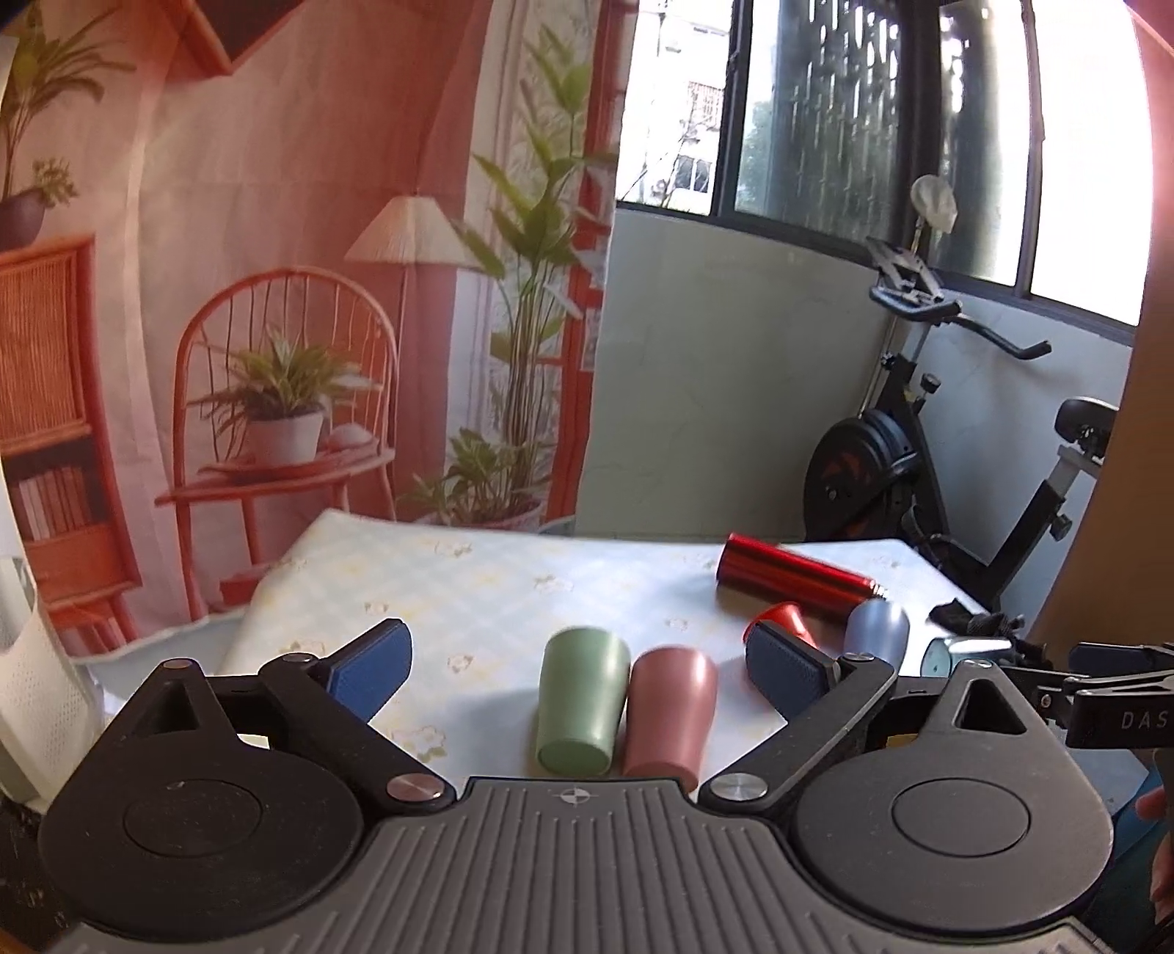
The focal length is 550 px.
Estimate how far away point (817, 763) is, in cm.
6.5
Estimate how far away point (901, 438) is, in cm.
118.8
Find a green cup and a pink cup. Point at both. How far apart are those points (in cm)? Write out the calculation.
Green cup: at (585, 660), depth ≈ 37.9 cm
Pink cup: at (674, 680), depth ≈ 36.8 cm
Gap across the image ≈ 6.4 cm
Depth gap = 37.9 − 36.8 = 1.1 cm
Straight-line distance = √(gap across the image² + depth gap²) = √(6.4² + 1.1²) = 6.5 cm
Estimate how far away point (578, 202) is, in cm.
100.5
